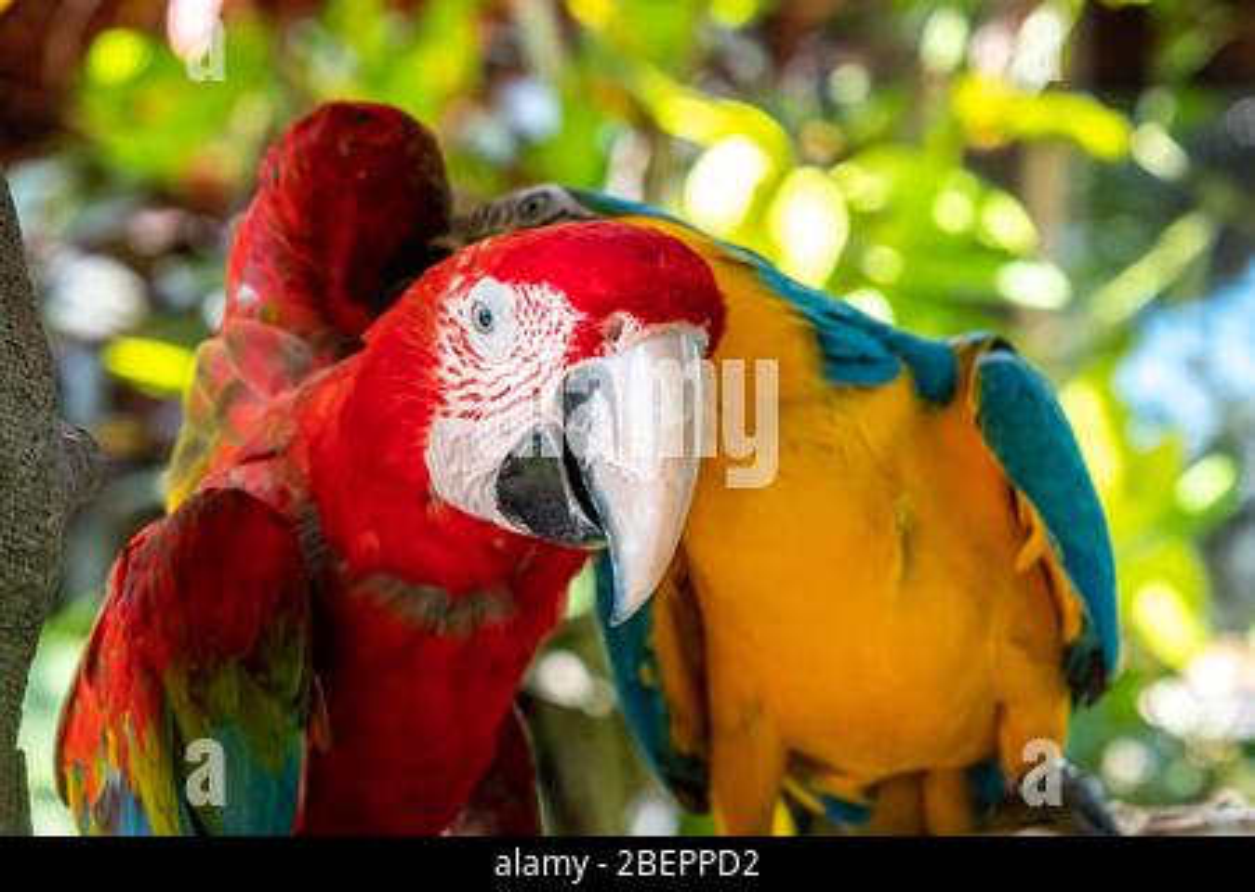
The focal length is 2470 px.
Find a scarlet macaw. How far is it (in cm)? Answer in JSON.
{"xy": [377, 505], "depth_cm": 76.6}
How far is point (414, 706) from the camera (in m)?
0.792
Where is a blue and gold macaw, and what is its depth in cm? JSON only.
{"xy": [865, 572], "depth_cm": 83.3}
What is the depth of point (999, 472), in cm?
85.4
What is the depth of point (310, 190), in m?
0.819
